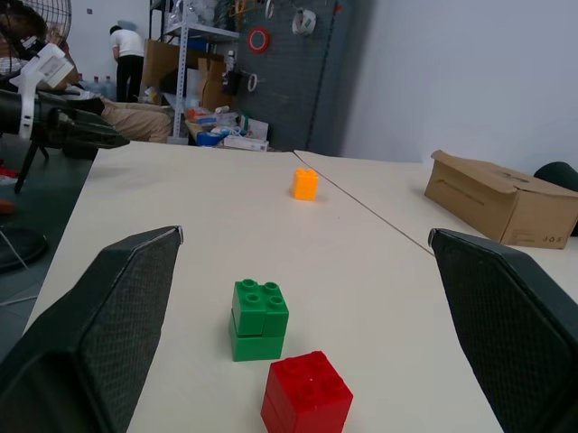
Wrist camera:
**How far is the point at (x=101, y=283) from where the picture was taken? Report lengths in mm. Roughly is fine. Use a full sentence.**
The estimated depth of the point at (x=101, y=283) from the camera is 64 millimetres.

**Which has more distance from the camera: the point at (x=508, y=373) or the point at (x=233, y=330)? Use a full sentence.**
Measured from the camera, the farther of the point at (x=233, y=330) and the point at (x=508, y=373) is the point at (x=233, y=330).

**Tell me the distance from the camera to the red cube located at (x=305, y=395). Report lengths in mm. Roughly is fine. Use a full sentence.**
The red cube located at (x=305, y=395) is at a depth of 163 millimetres.

